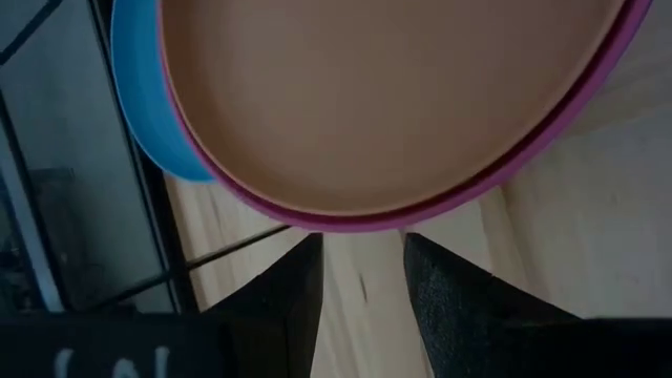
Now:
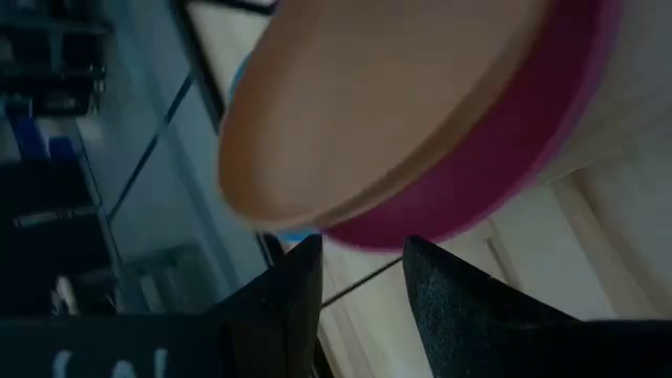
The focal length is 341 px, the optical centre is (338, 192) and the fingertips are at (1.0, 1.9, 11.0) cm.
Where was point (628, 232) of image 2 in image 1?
[532, 231]
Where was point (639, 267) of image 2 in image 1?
[533, 264]
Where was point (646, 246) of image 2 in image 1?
[544, 246]
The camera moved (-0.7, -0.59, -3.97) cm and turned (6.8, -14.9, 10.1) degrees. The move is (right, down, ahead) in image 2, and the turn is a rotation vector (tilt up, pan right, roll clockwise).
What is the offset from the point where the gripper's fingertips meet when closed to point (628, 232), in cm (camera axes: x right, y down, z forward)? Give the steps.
In image 1: (532, 231)
Lens distortion: small
Corrected for the turn = (532, 231) rotated by (-6.8, 14.9, -10.1) degrees = (688, 234)
Parallax in x = 688 - 628 = 60 px
Pixels from centre = 688 - 338 = 350 px
Depth = (focal length × move right - pixels from centre × move ahead) / parallax = (341 × (-0.7) - 350 × (-3.97)) / 60 = (-238.7 - (-1389.5)) / 60 = 1150.8 / 60 = 19.2 cm
Right of the camera ≈ 16.6 cm
Down from the camera ≈ 2.3 cm
From the fingertips = (right, down, depth) - fingertips = (16.6, 2.3, 19.2) - (1.0, 1.9, 11.0) = (15.6, 0.4, 8.2) cm
Between the fingers? no
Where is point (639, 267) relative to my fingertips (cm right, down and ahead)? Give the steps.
In image 1: (533, 264)
Lens distortion: small
Corrected for the turn = (533, 264) rotated by (-6.8, 14.9, -10.1) degrees = (702, 275)
Parallax in x = 702 - 639 = 63 px
Pixels from centre = 702 - 338 = 364 px
Depth = (focal length × move right - pixels from centre × move ahead) / parallax = (341 × (-0.7) - 364 × (-3.97)) / 63 = (-238.7 - (-1445.08)) / 63 = 1206.38 / 63 = 19.1 cm
Right of the camera ≈ 17.1 cm
Down from the camera ≈ 4.3 cm
From the fingertips = (right, down, depth) - fingertips = (17.1, 4.3, 19.1) - (1.0, 1.9, 11.0) = (16.1, 2.4, 8.1) cm
Between the fingers? no
